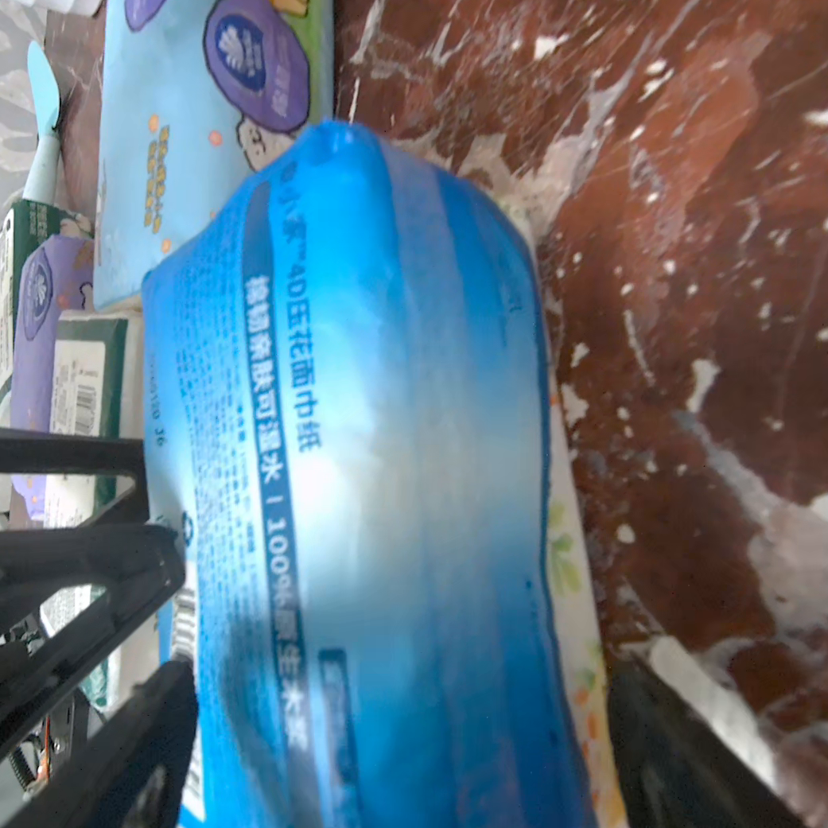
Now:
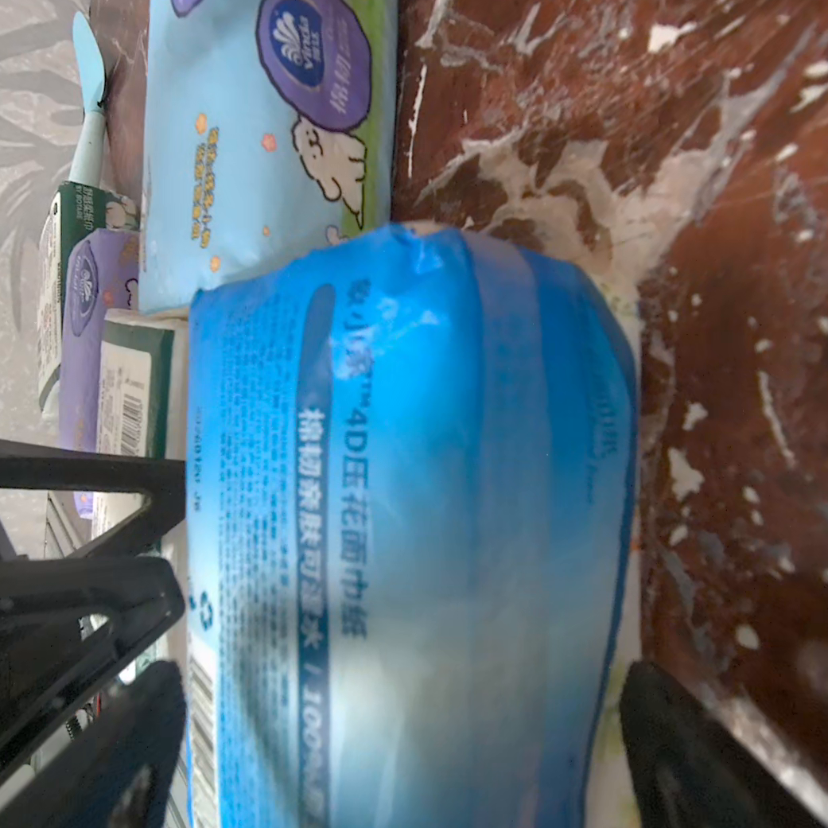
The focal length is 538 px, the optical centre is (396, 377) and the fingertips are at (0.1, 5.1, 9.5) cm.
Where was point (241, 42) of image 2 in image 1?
[189, 52]
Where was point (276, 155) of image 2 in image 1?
[222, 149]
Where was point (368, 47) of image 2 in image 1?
[306, 61]
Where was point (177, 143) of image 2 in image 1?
[131, 143]
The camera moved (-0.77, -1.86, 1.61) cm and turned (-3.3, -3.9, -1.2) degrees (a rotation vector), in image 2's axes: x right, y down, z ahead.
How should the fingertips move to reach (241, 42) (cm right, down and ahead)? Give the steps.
Same point in image 1: (189, 52)
Lens distortion: small, but non-square pixels can throw off triangulation
Depth ≈ 14.8 cm
Right of the camera ≈ -4.3 cm
Down from the camera ≈ -8.6 cm
From the fingertips = (right, down, depth) - fingertips = (-4.3, -8.6, 14.8) - (0.1, 5.1, 9.5) = (-4.4, -13.7, 5.3) cm
Between the fingers? no
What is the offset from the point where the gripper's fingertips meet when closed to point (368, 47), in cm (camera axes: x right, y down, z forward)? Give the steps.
Same point in image 1: (306, 61)
Lens distortion: small, but non-square pixels can throw off triangulation
Depth ≈ 16.7 cm
Right of the camera ≈ -0.9 cm
Down from the camera ≈ -9.6 cm
From the fingertips = (right, down, depth) - fingertips = (-0.9, -9.6, 16.7) - (0.1, 5.1, 9.5) = (-1.0, -14.7, 7.2) cm
Between the fingers? no
